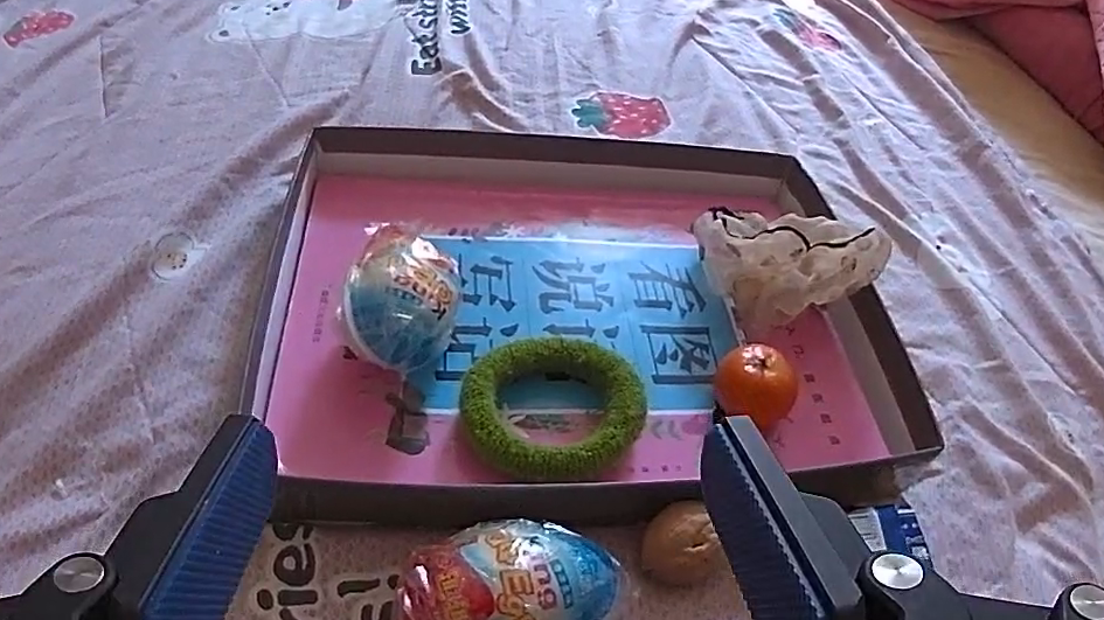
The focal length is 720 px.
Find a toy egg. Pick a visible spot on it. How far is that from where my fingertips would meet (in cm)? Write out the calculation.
Where the fingertips would meet: at (494, 424), depth: about 13.1 cm
Toy egg: at (400, 286), depth: about 28.9 cm
Ahead = object depth - fingertip depth = 28.9 - 13.1 = 15.8 cm
Right of the fingertips: about -3.8 cm
Down from the fingertips: about -1.5 cm
Distance = sqrt(ahead^2 + right^2 + down^2) = sqrt(15.8^2 + (-3.8)^2 + (-1.5)^2) = 16.3 cm
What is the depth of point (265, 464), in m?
0.11
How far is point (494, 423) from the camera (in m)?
0.28
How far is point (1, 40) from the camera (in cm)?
48.3
